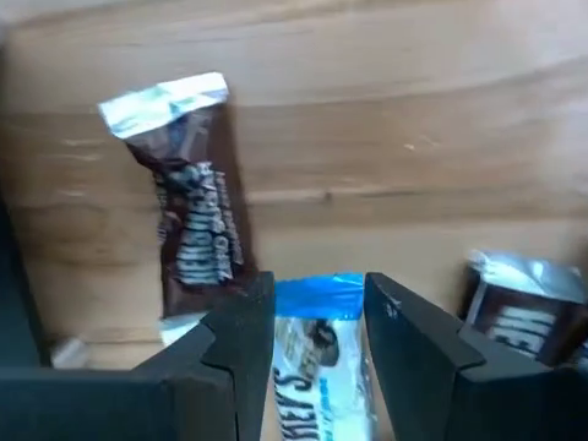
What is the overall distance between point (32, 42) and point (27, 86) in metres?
0.012

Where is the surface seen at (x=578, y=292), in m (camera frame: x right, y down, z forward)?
(0.074, 0.019, 0.103)

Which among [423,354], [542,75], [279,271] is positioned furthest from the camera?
[279,271]

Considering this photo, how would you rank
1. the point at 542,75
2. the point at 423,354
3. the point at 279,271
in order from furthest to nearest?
the point at 279,271 > the point at 542,75 > the point at 423,354

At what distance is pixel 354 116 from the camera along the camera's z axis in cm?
10.5

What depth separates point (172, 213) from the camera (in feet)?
0.350

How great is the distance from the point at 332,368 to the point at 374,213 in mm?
46

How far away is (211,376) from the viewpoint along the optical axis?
0.056m

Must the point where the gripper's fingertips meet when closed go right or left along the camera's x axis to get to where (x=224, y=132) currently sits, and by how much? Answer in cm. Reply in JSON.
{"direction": "left", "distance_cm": 2.7}

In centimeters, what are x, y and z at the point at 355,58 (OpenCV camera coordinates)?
(1.6, -4.1, 10.1)

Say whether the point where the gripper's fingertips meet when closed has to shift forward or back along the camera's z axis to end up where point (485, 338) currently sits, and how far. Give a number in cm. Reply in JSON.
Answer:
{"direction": "back", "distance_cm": 4.0}

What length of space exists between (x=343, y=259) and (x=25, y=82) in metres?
0.106

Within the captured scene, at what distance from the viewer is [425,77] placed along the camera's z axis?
10.0cm

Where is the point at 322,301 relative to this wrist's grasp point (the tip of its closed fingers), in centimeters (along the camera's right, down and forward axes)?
(0.0, 0.2, -0.2)

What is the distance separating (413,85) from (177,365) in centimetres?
8.5

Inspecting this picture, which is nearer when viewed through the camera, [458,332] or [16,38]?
[458,332]

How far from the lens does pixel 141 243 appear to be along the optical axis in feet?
0.406

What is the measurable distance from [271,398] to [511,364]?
90mm

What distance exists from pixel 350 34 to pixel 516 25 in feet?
0.128

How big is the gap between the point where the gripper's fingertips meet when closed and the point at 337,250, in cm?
1.4

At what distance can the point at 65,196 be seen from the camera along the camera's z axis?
12.2 cm

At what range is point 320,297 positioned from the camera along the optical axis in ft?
0.353

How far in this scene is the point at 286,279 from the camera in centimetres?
12.2

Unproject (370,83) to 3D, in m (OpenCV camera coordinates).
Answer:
(0.020, -0.035, 0.102)

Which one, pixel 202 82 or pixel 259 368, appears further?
pixel 202 82

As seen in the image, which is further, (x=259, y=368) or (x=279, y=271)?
(x=279, y=271)

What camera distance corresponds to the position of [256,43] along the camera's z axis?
4.04 inches
